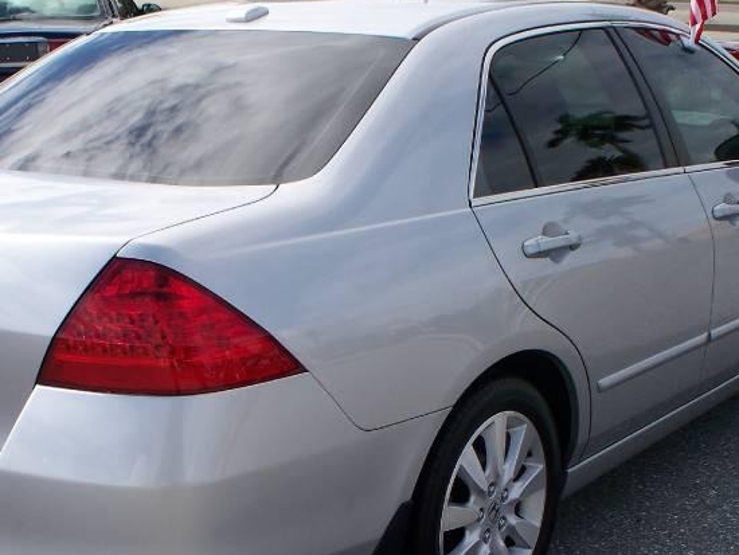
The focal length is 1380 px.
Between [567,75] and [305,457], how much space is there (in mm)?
1632

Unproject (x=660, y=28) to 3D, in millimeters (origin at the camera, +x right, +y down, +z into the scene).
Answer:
(933, -795, 4530)

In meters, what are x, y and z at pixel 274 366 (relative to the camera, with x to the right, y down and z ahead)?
(-0.19, 0.18, 2.78)

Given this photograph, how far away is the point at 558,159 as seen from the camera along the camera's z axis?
149 inches

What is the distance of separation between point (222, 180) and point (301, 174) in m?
0.19

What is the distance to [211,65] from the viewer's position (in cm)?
371

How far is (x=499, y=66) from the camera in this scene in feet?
12.2

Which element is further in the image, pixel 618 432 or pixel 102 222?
pixel 618 432

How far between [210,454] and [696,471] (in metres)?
2.55

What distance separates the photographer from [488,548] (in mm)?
3457

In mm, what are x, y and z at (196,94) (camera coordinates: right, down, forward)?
(-446, -471, 3586)

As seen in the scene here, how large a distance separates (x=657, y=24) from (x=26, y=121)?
2.04 m

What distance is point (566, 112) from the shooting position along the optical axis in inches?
154

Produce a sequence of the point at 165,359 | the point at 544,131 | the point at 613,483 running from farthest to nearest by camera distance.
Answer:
the point at 613,483 > the point at 544,131 > the point at 165,359

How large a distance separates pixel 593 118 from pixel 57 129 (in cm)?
151

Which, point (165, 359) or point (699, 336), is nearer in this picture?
point (165, 359)

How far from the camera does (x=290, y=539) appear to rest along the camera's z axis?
2849 millimetres

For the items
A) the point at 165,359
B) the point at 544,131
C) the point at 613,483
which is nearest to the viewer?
the point at 165,359

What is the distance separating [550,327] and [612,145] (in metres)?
0.77

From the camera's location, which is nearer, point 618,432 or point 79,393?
point 79,393

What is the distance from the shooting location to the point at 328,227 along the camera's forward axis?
3.03m

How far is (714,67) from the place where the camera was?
478 centimetres

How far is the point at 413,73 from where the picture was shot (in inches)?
137
